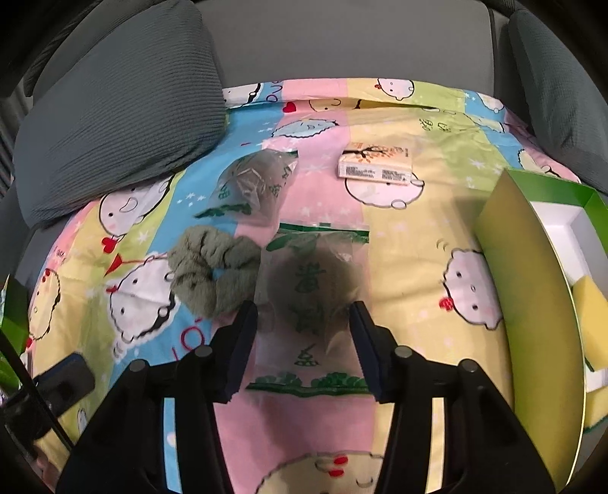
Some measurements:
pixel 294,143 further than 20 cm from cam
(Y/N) Y
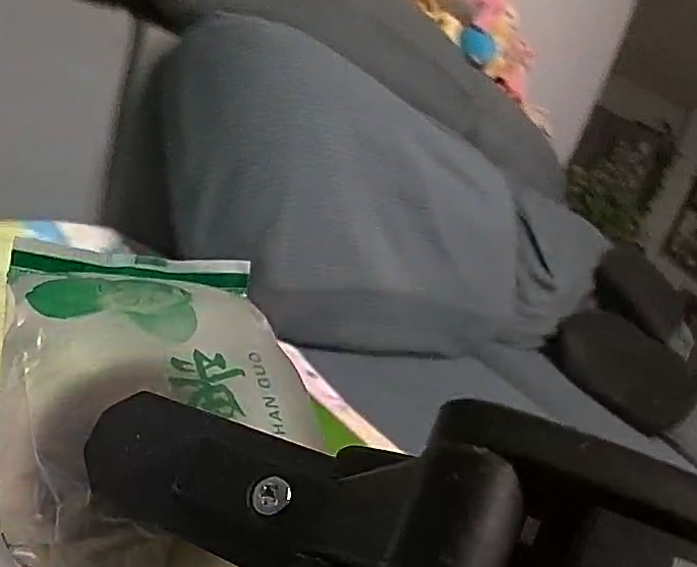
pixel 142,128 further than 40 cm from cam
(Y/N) Y
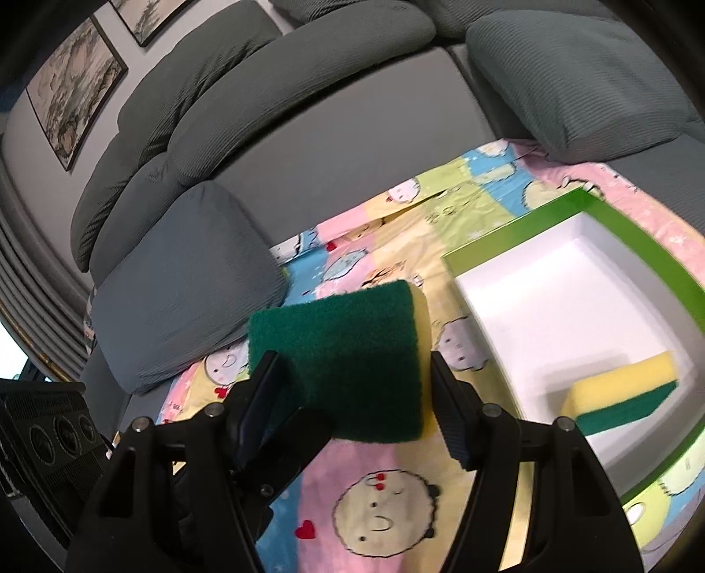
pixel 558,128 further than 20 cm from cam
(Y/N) Y
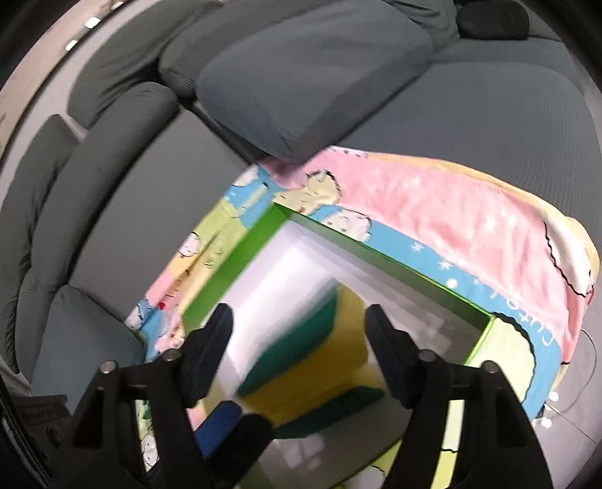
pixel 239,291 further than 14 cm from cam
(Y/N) Y
